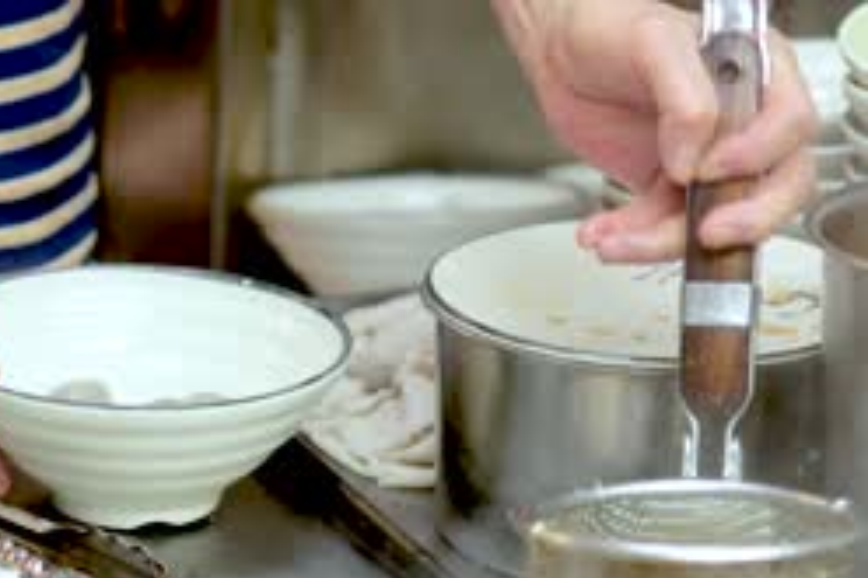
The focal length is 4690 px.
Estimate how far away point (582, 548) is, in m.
1.790
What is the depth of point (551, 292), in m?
2.285
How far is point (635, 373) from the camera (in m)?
2.099
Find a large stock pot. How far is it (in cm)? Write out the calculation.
Pixel: (596, 380)
Edges: (442, 397), (820, 348)
Span in pixels = √((820 - 442)² + (397 - 348)²) = 381 px
Physical span ≈ 17.5 cm
Depth = focal length × physical span / span in pixels = 4690 × 17.5 / 381 = 215.4 cm
